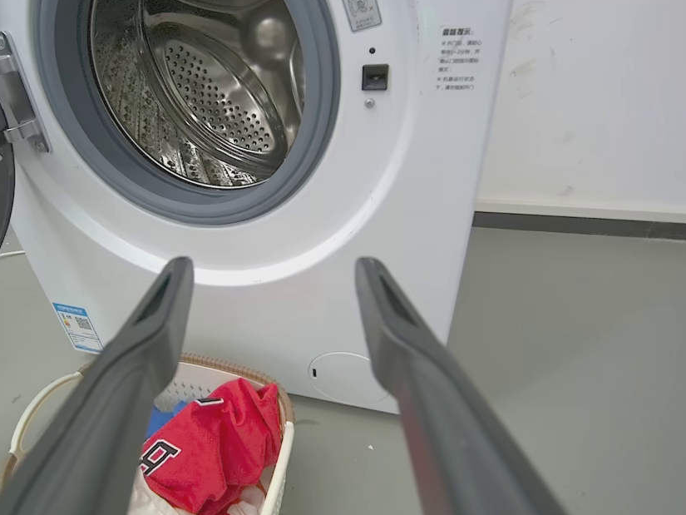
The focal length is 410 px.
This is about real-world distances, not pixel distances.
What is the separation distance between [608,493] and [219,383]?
1.659ft

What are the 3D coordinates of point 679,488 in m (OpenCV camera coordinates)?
(0.415, 0.287, 0.572)

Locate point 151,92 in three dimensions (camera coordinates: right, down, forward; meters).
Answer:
(-0.357, -0.311, 0.715)

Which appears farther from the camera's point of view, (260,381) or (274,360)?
(274,360)

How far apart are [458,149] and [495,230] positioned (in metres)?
0.750

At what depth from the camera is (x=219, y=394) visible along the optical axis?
0.502 meters

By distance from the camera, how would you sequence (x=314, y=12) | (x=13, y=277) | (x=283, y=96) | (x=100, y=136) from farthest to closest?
(x=13, y=277) > (x=283, y=96) > (x=100, y=136) > (x=314, y=12)

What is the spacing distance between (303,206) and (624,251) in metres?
0.849

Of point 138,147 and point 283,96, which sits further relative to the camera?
point 283,96

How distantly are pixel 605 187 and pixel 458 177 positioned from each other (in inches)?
30.02

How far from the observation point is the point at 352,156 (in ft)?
1.361

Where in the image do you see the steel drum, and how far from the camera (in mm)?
(212, 76), 743 mm

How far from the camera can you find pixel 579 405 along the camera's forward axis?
0.670 meters

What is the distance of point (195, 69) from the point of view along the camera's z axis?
73.6 centimetres

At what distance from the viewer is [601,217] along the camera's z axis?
102.6cm

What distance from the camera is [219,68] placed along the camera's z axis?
0.734m

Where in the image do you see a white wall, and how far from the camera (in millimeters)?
(636, 76), 856 millimeters

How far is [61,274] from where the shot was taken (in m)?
0.561

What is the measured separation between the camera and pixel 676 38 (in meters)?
0.809
